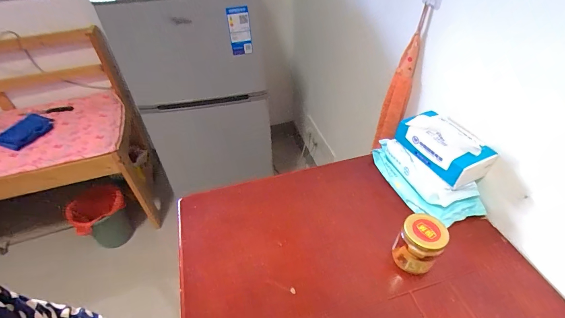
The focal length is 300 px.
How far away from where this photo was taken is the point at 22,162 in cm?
111.1

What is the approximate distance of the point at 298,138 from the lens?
5.500ft

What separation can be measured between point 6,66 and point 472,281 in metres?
1.79

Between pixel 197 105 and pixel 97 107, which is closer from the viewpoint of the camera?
pixel 197 105

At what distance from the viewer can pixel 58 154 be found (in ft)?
3.66

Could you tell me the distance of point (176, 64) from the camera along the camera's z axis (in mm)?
1181

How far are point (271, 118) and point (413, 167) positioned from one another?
114.9cm

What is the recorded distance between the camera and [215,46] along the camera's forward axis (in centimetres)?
112.7

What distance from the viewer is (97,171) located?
1156 millimetres

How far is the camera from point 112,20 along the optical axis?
1.02 m

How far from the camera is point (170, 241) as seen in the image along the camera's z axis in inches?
58.35

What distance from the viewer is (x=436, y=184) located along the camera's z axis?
56.6 centimetres

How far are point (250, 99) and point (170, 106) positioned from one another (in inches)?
11.42

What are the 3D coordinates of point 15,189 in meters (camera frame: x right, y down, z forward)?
(-1.011, 0.115, 1.121)

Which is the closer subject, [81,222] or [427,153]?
[427,153]

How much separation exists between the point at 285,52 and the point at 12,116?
130.6cm

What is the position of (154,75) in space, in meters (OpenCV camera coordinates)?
(-0.548, -0.358, 1.271)

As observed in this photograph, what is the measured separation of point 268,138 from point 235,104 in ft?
0.95

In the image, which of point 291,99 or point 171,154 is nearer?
point 171,154

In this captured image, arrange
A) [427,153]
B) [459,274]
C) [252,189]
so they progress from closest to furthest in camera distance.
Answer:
[459,274], [427,153], [252,189]

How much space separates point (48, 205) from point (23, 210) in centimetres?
9.0

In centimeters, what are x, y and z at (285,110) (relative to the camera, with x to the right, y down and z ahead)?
(1.5, -27.3, 165.2)

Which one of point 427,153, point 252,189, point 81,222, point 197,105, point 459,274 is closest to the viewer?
point 459,274
